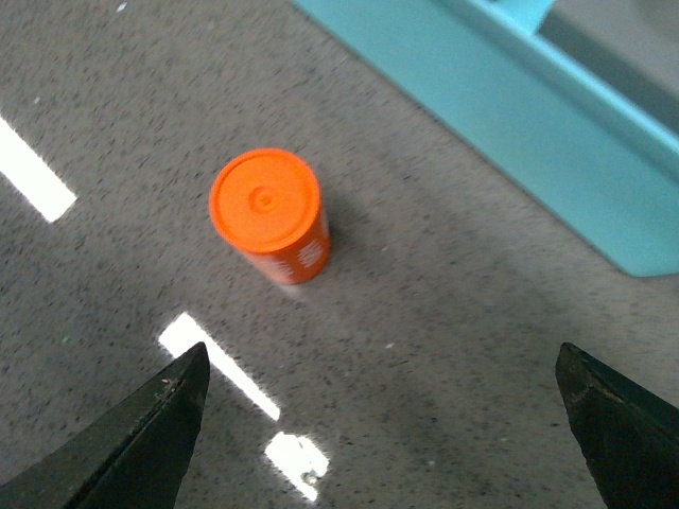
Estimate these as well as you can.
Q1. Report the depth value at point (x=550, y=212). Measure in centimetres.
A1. 24.9 cm.

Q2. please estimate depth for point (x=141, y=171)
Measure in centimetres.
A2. 26.3 cm.

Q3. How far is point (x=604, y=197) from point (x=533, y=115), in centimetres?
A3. 5.3 cm.

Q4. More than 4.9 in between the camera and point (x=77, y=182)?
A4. Yes.

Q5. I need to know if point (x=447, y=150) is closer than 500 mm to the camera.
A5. Yes.

